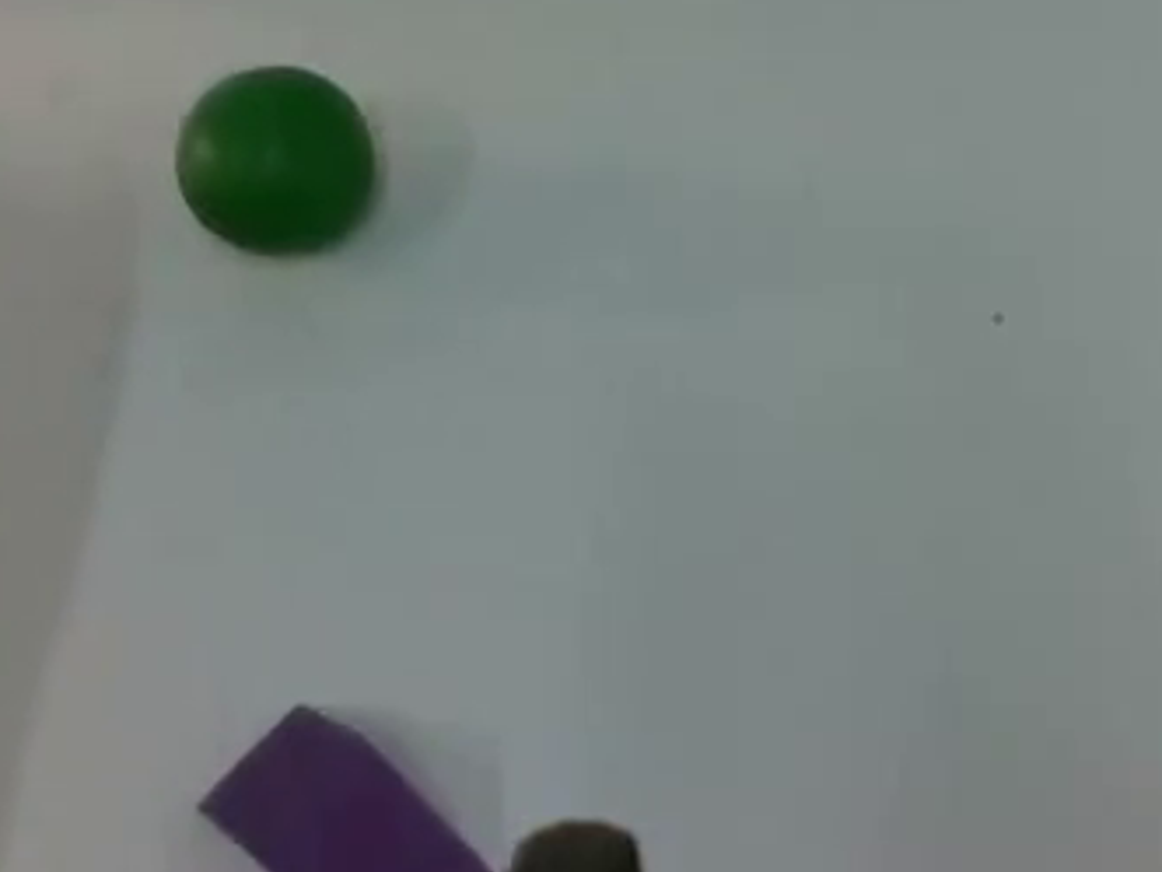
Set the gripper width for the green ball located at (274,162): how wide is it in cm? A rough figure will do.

5 centimeters.

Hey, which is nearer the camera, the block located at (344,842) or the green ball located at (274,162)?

The block.

